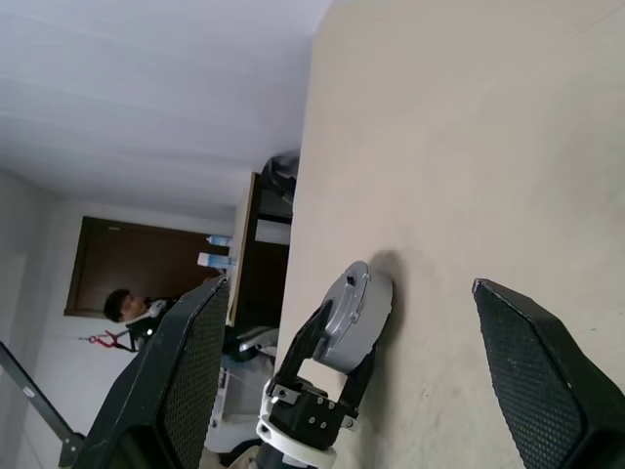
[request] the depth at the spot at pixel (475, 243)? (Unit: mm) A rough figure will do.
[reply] Around 217 mm
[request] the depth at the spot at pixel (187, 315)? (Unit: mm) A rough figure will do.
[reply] Around 79 mm
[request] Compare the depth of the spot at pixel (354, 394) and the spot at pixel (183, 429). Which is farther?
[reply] The spot at pixel (354, 394)
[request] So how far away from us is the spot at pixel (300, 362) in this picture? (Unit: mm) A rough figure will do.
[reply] Around 301 mm
